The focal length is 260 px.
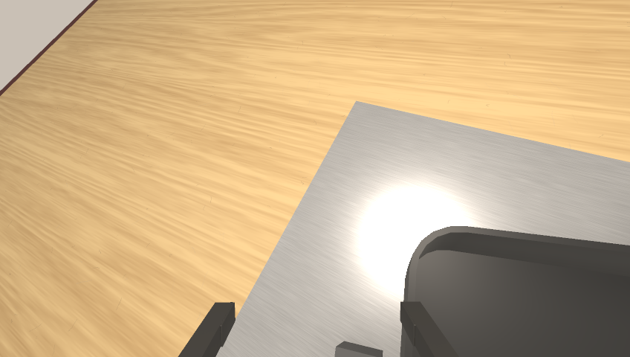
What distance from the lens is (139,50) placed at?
54.6 centimetres

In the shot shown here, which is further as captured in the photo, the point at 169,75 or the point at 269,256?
the point at 169,75

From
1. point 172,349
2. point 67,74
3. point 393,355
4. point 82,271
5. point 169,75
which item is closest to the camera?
point 393,355

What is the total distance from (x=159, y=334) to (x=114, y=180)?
0.243 meters

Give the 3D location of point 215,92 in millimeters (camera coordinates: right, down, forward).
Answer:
(-160, -138, 421)

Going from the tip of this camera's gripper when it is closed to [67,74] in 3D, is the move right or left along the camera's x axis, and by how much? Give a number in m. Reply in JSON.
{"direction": "left", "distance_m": 0.551}

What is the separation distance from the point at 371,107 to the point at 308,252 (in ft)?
0.631

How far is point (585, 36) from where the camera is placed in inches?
11.70

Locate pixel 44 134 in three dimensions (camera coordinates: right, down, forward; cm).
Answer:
(-51.4, -8.4, 49.6)

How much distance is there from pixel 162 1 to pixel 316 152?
0.611 m

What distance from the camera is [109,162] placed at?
16.20 inches

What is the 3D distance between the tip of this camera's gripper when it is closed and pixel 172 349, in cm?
20.0

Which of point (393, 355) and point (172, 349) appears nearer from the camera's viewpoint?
point (393, 355)

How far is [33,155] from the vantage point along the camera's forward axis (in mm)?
475

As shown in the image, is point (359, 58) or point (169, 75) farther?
point (169, 75)

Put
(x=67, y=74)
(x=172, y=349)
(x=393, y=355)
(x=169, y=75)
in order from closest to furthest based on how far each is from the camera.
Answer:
(x=393, y=355), (x=172, y=349), (x=169, y=75), (x=67, y=74)

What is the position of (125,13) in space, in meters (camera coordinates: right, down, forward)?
(-0.466, -0.406, 0.644)

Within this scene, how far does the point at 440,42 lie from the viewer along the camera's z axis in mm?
348

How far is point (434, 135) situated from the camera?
11.43 inches

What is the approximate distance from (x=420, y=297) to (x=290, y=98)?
0.953 ft

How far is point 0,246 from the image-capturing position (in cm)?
39.0

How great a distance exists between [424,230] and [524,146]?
13.2 centimetres

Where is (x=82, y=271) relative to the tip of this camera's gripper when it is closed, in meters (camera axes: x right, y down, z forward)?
(-0.295, 0.039, 0.176)

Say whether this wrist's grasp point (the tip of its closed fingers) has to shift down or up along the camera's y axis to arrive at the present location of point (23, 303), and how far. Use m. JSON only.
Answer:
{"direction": "down", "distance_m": 0.080}

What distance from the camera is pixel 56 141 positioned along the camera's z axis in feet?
1.559

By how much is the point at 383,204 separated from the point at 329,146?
98 millimetres

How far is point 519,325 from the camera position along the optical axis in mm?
200
